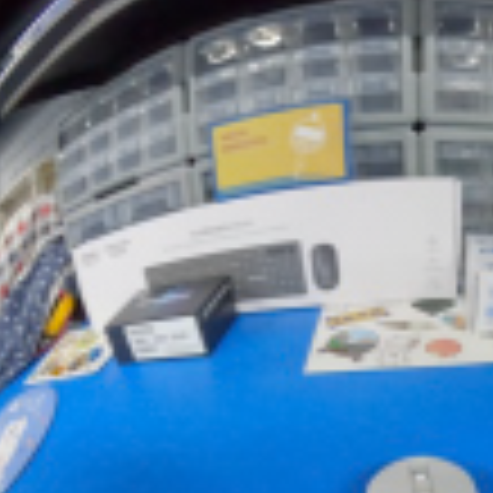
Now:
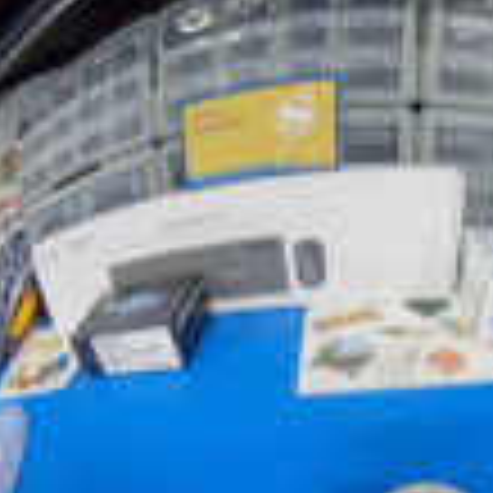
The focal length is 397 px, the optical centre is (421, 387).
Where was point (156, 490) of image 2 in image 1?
[167, 448]
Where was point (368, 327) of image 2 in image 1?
[375, 322]
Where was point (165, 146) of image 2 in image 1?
[197, 164]
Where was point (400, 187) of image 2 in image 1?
[403, 195]
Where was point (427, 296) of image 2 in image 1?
[432, 296]
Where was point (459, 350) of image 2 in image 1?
[457, 339]
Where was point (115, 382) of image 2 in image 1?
[143, 368]
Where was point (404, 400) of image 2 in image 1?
[402, 378]
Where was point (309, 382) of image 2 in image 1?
[316, 365]
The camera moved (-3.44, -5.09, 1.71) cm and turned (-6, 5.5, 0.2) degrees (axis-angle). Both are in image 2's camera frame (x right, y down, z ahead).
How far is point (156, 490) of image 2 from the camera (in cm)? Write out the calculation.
Match in image 1: (167, 448)
Lens distortion: too large to triangulate
Depth: about 22.7 cm
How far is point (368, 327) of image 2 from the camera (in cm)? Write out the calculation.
Match in image 1: (375, 322)
Lens distortion: small
Without the rotation = (375, 322) rotated by (6, -5.5, -0.2) degrees = (334, 277)
Disparity in y = 277 - 327 = -50 px
Pixels from centre = 277 - 387 = -110 px
Depth = (focal length * move down - pixels from centre * move ahead) / disparity = (397 * (-5.09) - (-110) * 1.71) / (-50) = (-2020.73 - (-188.1)) / (-50) = -1832.63 / (-50) = 36.7 cm
